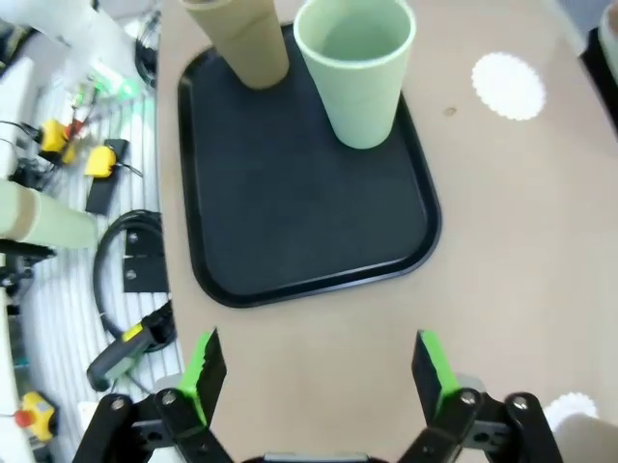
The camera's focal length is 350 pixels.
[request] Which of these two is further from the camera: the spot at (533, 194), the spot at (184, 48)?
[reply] The spot at (184, 48)
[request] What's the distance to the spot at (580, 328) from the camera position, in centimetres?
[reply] About 29.6 cm
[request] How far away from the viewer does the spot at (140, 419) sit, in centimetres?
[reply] About 8.9 cm
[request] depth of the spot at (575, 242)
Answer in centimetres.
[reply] About 31.0 cm
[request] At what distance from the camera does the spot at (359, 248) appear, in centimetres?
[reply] About 34.7 cm
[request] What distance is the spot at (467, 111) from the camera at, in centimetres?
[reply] About 35.1 cm
